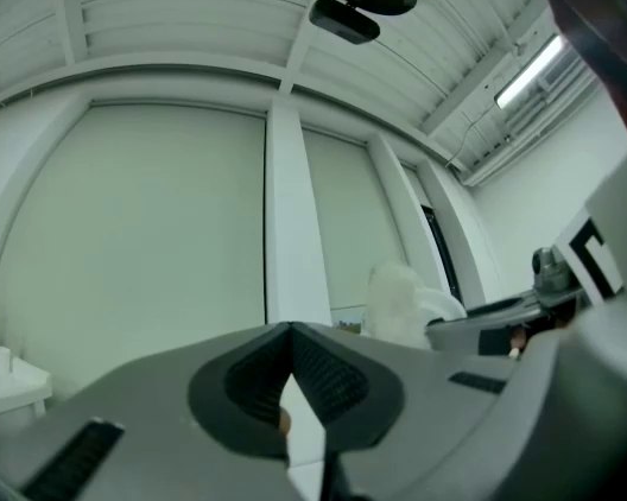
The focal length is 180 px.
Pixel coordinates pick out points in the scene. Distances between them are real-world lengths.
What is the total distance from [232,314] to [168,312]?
0.280m

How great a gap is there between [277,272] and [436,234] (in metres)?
1.905

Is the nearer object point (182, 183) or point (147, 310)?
point (147, 310)

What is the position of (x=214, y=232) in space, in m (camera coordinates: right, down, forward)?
(-0.495, -0.088, 0.812)

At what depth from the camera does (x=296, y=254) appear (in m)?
0.791

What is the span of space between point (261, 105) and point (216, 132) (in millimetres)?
435

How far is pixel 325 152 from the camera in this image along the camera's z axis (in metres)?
1.445

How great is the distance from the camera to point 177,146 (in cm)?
84.1

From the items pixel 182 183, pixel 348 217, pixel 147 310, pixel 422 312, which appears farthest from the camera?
pixel 348 217

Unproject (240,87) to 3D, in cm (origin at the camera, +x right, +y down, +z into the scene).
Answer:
(-51.1, -119.5, 93.8)

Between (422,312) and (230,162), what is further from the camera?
(230,162)

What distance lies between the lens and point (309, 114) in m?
1.264

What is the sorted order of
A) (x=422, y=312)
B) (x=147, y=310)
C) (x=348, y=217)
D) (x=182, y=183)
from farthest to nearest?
(x=348, y=217)
(x=182, y=183)
(x=147, y=310)
(x=422, y=312)

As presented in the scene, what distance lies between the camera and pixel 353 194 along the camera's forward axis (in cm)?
140.3

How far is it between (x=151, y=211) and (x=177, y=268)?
1.123 feet

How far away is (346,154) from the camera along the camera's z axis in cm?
157.1

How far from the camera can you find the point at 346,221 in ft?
4.127

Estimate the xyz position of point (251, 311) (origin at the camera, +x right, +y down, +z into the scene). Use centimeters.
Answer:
(-28.2, 28.6, 77.7)

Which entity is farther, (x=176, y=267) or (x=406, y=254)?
(x=406, y=254)

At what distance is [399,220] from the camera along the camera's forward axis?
150.9 cm

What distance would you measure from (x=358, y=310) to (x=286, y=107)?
63.58 inches

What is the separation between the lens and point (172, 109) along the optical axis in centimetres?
89.3

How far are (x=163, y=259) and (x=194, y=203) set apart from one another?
1.092ft
